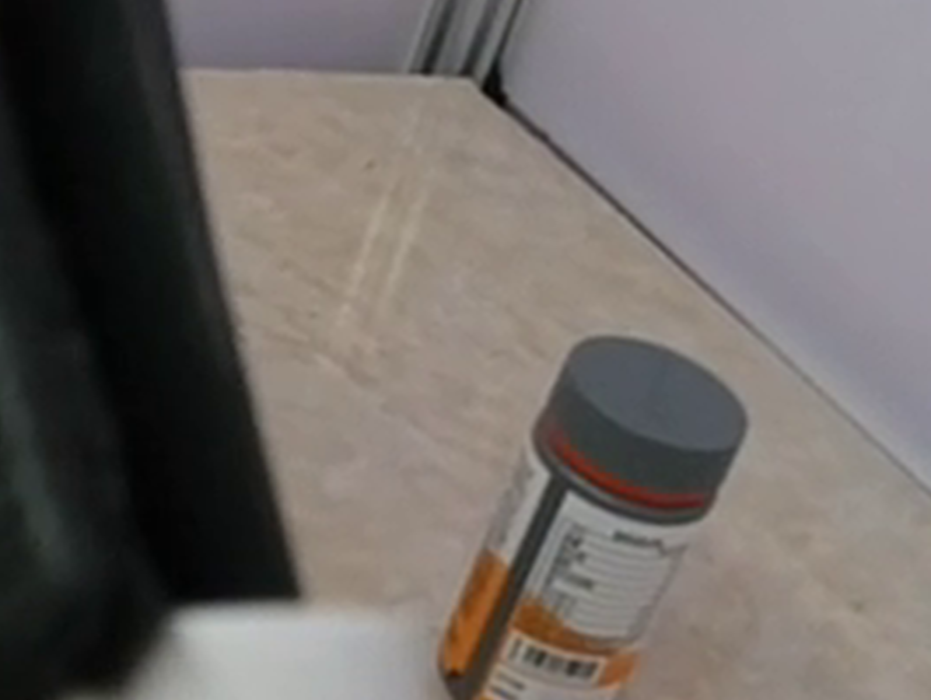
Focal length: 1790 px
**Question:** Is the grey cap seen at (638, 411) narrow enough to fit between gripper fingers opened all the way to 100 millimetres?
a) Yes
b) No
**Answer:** a) Yes

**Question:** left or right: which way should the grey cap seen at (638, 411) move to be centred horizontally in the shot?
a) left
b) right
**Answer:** a) left

